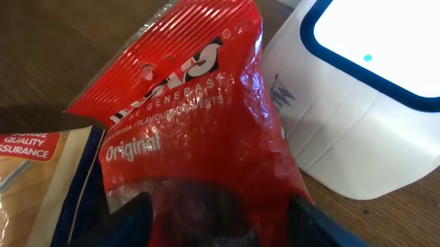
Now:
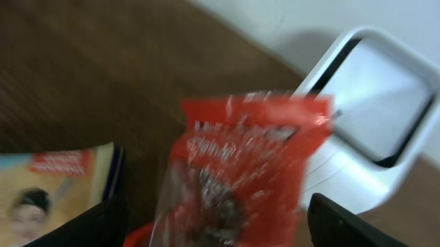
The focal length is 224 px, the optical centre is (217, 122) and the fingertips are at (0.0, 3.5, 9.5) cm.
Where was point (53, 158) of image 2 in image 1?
[15, 140]
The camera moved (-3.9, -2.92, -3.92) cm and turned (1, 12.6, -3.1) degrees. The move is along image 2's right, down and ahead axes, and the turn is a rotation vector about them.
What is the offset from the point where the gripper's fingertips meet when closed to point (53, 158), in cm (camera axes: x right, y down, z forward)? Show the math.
In image 1: (15, 140)
Lens distortion: small
With the camera's turn undone = (15, 140) rotated by (-1, -12.6, 3.1) degrees = (-100, 134)
Disparity in x = -100 − 53 = -153 px
Pixels from centre = -100 − 217 = -317 px
Depth = (focal length × move right − pixels from centre × move ahead) / disparity = (224 × (-3.9) − (-317) × (-3.92)) / (-153) = (-873.6 − 1242.64) / (-153) = -2116.24 / (-153) = 13.8 cm
Right of the camera = (x − centre x) × depth / focal length = (53 − 217) × 13.8 / 224 = -10.1 cm
Down from the camera = (y − centre y) × depth / focal length = (158 − 122) × 13.8 / 224 = 2.2 cm
Offset = (right, down, depth) − fingertips = (-10.1, 2.2, 13.8) − (0.0, 3.5, 9.5) = (-10.1, -1.3, 4.3) cm
Between the fingers? no
